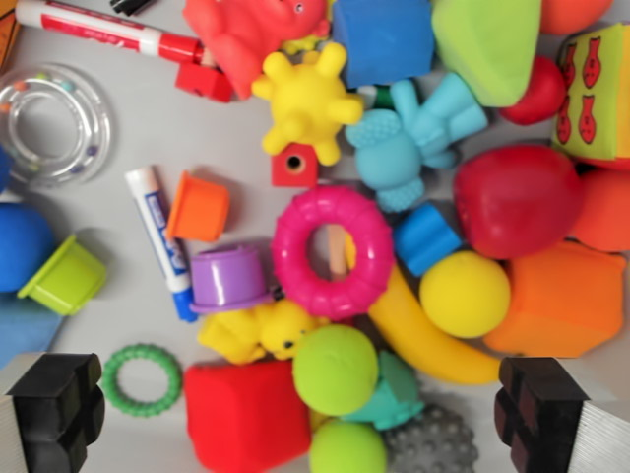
### The surface at column 336, row 441 to the surface at column 211, row 371, how far in cm?
11.0

### The surface at column 21, row 249 to the surface at column 31, row 24, how far in cm?
15.1

### The surface at column 339, row 333 to the surface at column 70, row 28, how far in cm?
27.1

### I want to know how far the surface at column 559, row 309 is from the camera. I need it in cm.
34.9

### From the viewpoint of this shot, is the surface at column 211, row 371 under 75 centimetres away?
yes

### Along the viewing direction, how far away is the surface at column 336, row 441 in cm?
38.5

